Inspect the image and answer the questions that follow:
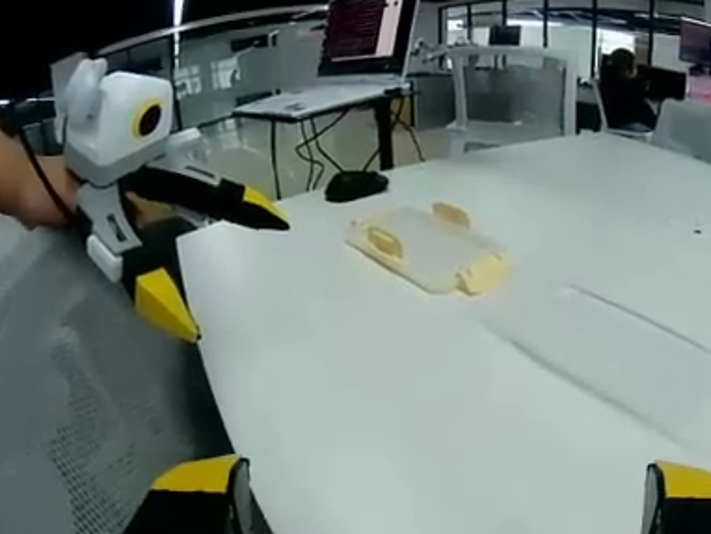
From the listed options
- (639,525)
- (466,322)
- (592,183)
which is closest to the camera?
(639,525)

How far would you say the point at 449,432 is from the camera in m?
0.219

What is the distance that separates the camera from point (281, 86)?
468.2 centimetres

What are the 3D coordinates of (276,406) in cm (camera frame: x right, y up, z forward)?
(-5.9, -9.6, 26.1)

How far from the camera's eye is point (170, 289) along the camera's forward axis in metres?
0.216

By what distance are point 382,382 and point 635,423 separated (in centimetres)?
17.5

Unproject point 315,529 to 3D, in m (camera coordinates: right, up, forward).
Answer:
(-0.029, -0.139, 0.177)

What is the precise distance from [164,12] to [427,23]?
3.810 metres

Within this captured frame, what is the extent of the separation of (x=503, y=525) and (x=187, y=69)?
18.501 feet

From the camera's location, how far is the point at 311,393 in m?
0.267

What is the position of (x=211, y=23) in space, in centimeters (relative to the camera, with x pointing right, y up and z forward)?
(-212.2, 321.3, 431.4)

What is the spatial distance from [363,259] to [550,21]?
5.380 meters

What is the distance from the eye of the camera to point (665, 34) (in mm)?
2922

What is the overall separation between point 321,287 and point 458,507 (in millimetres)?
250

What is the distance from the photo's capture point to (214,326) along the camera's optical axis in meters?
0.355

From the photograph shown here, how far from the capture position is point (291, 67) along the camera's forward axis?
4.641 m

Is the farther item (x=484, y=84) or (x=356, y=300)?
(x=484, y=84)

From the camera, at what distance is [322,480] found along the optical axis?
205mm

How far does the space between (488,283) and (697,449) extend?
0.233m

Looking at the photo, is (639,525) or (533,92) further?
(533,92)

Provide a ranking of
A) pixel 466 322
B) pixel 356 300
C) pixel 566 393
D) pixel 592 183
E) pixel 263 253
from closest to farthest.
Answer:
pixel 566 393
pixel 466 322
pixel 356 300
pixel 263 253
pixel 592 183

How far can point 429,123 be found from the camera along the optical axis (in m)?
4.416
